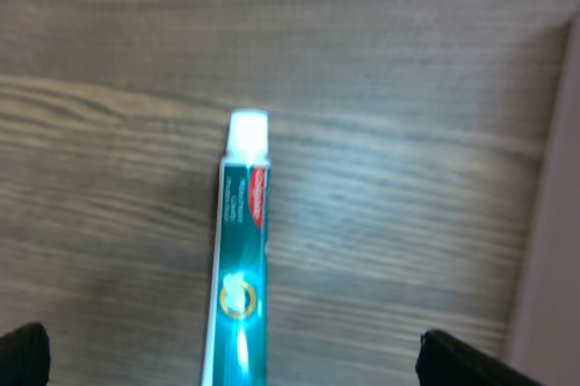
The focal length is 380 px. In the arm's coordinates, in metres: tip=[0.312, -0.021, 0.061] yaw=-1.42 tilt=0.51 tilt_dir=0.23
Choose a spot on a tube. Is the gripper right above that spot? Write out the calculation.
Tube: pixel (233, 369)
Going straight down, the gripper lands at: (241, 301)
Offset right in the picture ≈ -0.002 m
Offset up in the picture ≈ -0.027 m
Picture right, in the arm's axes = (cos(yaw), sin(yaw)) = (cos(-1.42), sin(-1.42)) = (0.150, -0.989)
Picture up, in the arm's axes = (-sin(yaw), cos(yaw)) = (0.989, 0.150)
Move = offset right · picture right + offset up · picture up = -0.002 · (0.150, -0.989) + (-0.027) · (0.989, 0.150) = (-0.027, -0.002) m
New position = tip + move = (0.312, -0.021) + (-0.027, -0.002) = (0.285, -0.023) m
Length of the move = √((-0.027)² + (-0.002)²) = 0.027 m
Lined up (within 0.02 m)? 0.027 ≥ 0.02, so no
